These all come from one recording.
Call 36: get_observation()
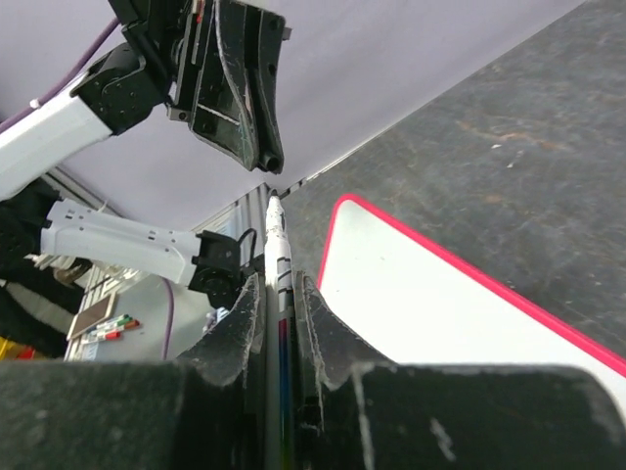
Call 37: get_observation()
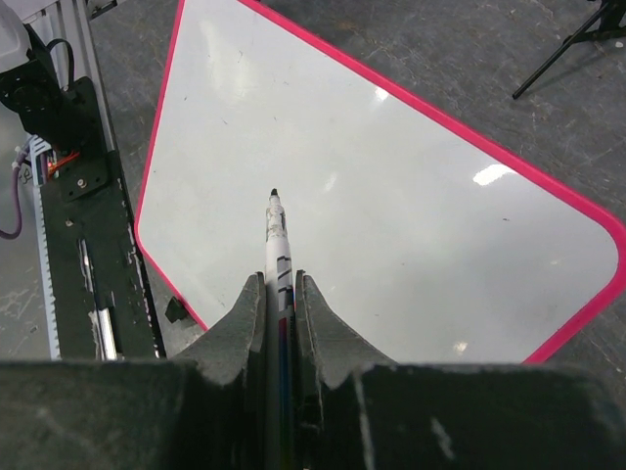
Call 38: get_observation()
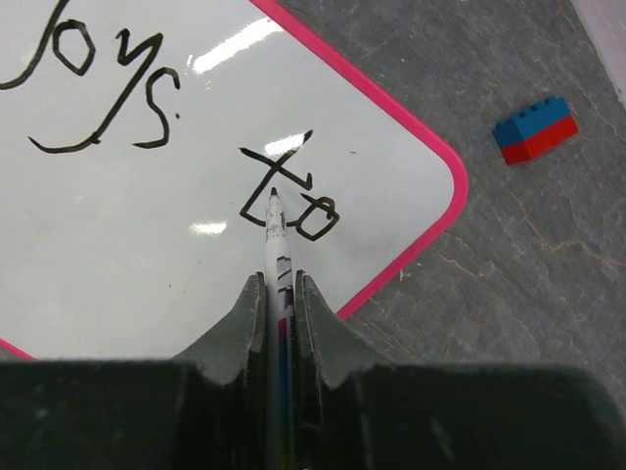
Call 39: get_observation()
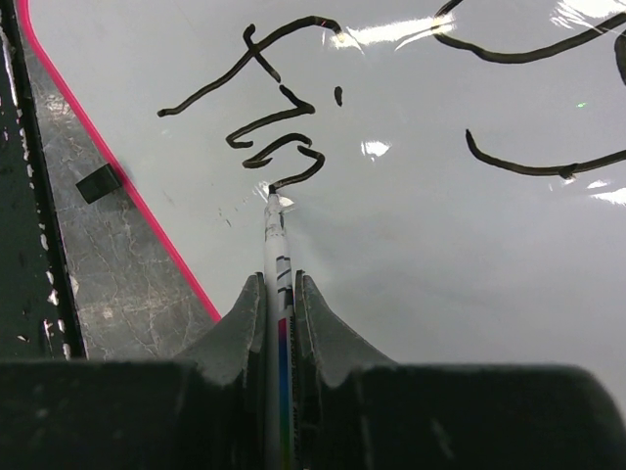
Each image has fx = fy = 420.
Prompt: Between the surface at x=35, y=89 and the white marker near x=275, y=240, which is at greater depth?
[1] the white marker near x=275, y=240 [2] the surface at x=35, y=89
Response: [2] the surface at x=35, y=89

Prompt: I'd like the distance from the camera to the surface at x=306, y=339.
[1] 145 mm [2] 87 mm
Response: [2] 87 mm

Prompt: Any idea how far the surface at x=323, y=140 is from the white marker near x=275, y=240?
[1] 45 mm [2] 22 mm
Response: [1] 45 mm

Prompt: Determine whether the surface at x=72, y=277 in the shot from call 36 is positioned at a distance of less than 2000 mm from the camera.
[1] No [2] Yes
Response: [2] Yes

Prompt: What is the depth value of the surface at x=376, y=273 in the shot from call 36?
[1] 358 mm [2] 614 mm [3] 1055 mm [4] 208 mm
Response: [1] 358 mm

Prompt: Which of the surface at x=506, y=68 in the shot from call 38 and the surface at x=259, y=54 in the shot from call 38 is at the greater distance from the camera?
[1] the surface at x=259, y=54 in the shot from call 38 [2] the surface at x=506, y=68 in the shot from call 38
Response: [2] the surface at x=506, y=68 in the shot from call 38

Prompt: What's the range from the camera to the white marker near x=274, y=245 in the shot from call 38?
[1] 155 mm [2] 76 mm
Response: [1] 155 mm

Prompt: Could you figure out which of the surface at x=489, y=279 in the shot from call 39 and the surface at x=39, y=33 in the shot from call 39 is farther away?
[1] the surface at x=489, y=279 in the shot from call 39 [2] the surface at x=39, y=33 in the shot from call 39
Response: [2] the surface at x=39, y=33 in the shot from call 39

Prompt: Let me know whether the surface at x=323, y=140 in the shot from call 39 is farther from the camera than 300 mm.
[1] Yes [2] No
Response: [2] No

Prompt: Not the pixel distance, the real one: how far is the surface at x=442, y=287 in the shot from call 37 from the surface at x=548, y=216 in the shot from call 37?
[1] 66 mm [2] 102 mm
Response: [1] 66 mm

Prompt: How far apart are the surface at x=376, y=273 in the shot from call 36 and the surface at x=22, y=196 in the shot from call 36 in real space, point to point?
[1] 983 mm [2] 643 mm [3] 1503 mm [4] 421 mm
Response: [4] 421 mm

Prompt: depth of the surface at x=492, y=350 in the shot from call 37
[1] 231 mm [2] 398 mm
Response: [1] 231 mm

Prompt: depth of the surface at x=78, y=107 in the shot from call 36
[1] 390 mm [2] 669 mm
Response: [1] 390 mm

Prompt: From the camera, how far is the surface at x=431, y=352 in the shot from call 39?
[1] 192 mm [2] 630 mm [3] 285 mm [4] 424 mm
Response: [1] 192 mm

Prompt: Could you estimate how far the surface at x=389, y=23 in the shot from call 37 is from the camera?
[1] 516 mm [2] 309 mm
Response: [1] 516 mm

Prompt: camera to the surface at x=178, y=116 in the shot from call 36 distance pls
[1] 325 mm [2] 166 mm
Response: [1] 325 mm

